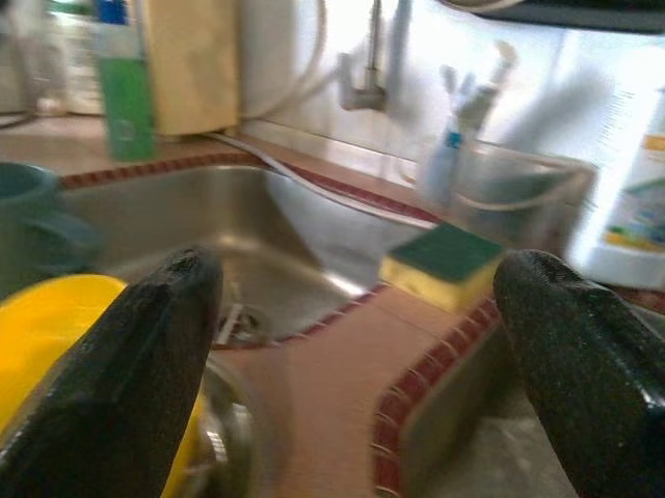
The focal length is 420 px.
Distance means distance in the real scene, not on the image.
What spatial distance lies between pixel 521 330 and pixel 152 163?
1.943 feet

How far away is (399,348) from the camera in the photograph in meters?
0.268

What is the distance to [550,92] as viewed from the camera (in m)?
0.431

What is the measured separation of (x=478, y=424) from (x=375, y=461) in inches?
5.91

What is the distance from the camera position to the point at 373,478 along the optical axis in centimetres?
18.6

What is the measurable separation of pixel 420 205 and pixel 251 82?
1.343 ft

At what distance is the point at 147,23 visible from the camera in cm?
57.1

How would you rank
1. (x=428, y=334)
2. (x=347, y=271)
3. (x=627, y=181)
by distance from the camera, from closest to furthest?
(x=428, y=334), (x=627, y=181), (x=347, y=271)

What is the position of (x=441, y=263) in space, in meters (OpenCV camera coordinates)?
(0.084, 0.015, 0.329)

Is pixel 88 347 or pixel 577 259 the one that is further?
pixel 577 259

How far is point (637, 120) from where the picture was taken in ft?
1.031

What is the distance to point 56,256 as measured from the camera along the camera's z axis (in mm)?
208

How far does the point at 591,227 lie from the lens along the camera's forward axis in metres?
0.354

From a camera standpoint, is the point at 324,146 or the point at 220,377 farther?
the point at 324,146

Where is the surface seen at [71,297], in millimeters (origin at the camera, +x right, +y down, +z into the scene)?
(-118, 24, 187)

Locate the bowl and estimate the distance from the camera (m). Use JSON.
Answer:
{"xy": [41, 331], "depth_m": 0.174}

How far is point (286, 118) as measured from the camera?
69.9 cm
